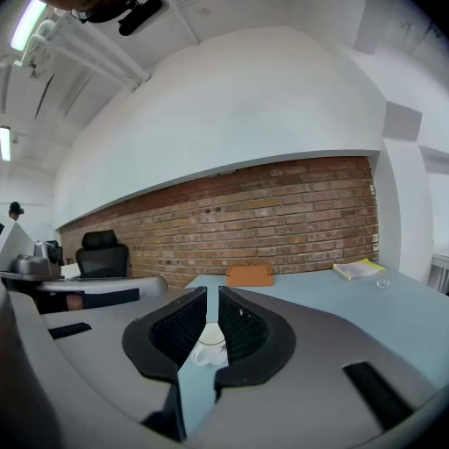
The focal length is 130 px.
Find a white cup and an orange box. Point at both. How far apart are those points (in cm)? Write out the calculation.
White cup: at (210, 345), depth ≈ 22.6 cm
Orange box: at (249, 275), depth ≈ 63.3 cm
Offset across the image ≈ 20.5 cm
Depth offset = 63.3 − 22.6 = 40.7 cm
Straight-line distance = √(offset across the image² + depth offset²) = √(20.5² + 40.7²) = 45.6 cm
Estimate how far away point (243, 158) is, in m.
0.644
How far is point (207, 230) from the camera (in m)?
0.879
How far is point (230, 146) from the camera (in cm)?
66.5
